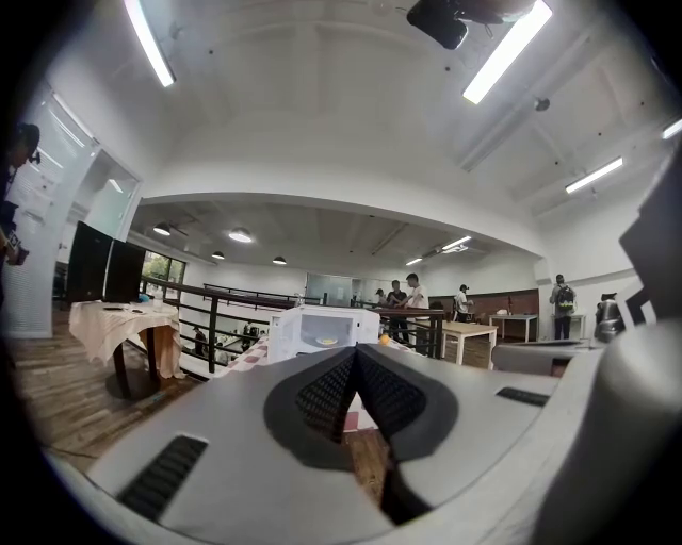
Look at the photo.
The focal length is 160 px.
<question>Calculate the distance from the spot at pixel (466, 262) to the spot at pixel (364, 265). (in metres) Digits only.</question>
<answer>3.27</answer>
<question>Camera-wise, the spot at pixel (313, 290) or the spot at pixel (266, 217), which is closer?</question>
<answer>spot at pixel (266, 217)</answer>
<question>From the camera, how far is the spot at pixel (364, 265) (metres)? Digits only.</question>
<answer>5.06</answer>
<question>What's the z-distance of the spot at pixel (348, 262) from the camera (metres)? Digits only.</question>
<answer>5.00</answer>
